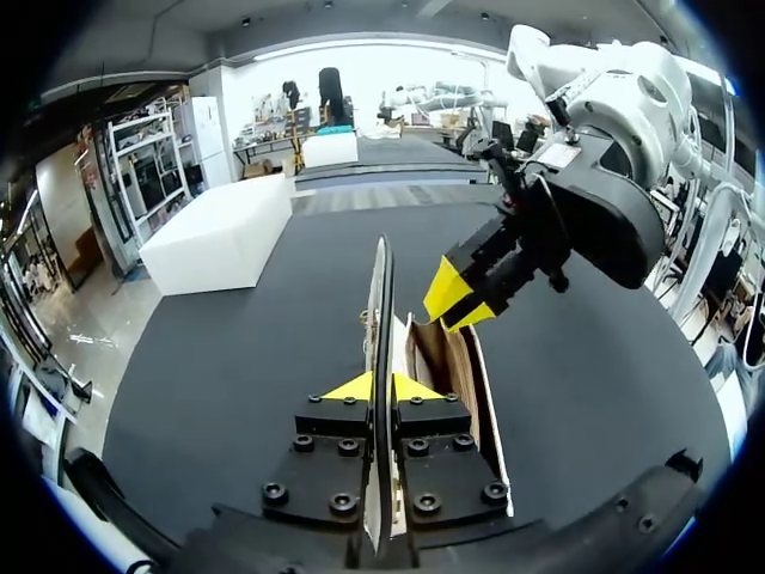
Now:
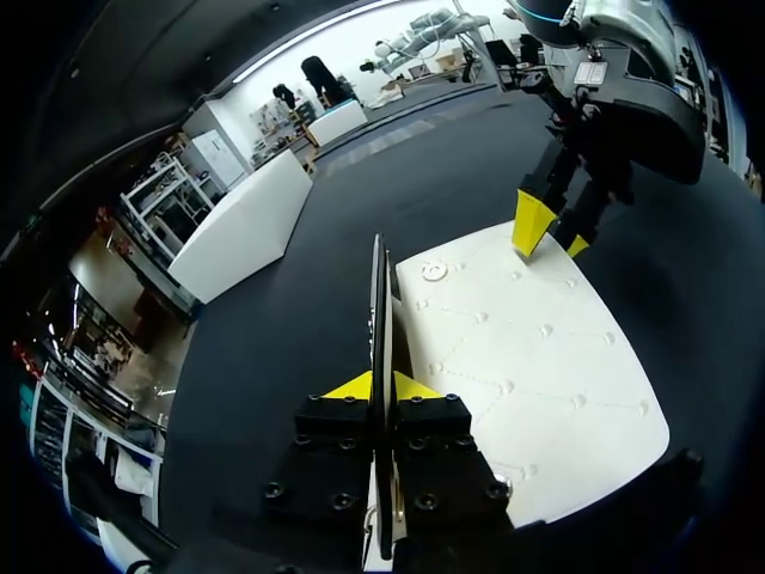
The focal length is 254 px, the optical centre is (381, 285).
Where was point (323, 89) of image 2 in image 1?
[328, 102]
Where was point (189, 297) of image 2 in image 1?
[130, 256]
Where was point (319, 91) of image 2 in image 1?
[323, 103]
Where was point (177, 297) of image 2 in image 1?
[119, 251]
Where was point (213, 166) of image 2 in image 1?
[198, 133]
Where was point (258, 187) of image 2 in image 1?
[255, 215]
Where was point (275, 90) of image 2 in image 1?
[285, 84]
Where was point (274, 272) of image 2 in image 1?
[243, 300]
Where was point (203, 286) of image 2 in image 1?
[168, 280]
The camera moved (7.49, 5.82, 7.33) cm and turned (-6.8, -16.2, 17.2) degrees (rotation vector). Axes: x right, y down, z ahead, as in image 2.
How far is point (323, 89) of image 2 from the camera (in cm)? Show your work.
Same point in image 1: (328, 102)
Lens distortion: too large to triangulate
Depth ≈ 347.2 cm
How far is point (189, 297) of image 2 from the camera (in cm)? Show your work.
Same point in image 1: (130, 256)
Lens distortion: too large to triangulate
Depth ≈ 275.2 cm
